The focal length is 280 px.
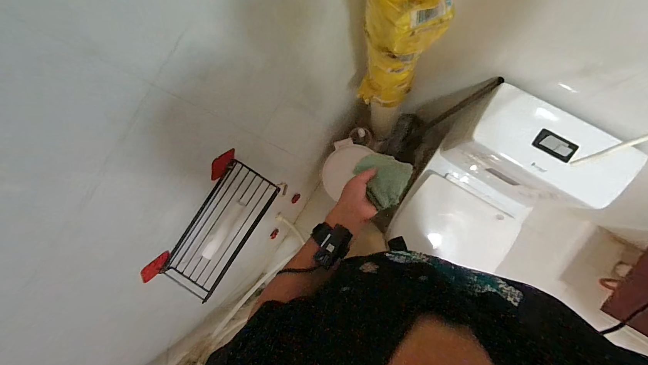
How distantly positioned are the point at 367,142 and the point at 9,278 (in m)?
1.17

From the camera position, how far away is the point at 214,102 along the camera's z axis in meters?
0.45

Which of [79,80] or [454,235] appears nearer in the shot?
[79,80]

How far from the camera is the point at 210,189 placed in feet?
1.82

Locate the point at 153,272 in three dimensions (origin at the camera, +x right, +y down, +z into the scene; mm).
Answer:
(-341, 179, 568)

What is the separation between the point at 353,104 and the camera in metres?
1.07

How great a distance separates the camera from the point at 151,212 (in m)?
0.47

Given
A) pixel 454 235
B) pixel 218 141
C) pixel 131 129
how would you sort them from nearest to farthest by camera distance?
pixel 131 129 < pixel 218 141 < pixel 454 235

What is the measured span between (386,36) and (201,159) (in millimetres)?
369

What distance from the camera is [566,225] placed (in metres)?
1.35

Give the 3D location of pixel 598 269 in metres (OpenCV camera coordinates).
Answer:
(1.249, 0.397, 1.294)

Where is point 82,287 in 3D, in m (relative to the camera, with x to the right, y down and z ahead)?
(-0.373, 0.162, 0.439)

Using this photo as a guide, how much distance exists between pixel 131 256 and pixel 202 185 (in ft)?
0.54

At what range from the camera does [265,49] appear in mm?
503

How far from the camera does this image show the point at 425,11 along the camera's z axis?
388 mm

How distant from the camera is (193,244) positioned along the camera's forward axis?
624mm

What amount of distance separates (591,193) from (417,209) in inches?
17.14

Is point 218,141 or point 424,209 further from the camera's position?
point 424,209

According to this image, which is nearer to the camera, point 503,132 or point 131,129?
point 131,129

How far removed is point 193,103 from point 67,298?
0.35 m

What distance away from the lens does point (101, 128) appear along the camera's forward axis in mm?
288

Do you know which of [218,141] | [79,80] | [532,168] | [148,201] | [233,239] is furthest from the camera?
[532,168]

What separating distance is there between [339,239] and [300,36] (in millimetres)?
392
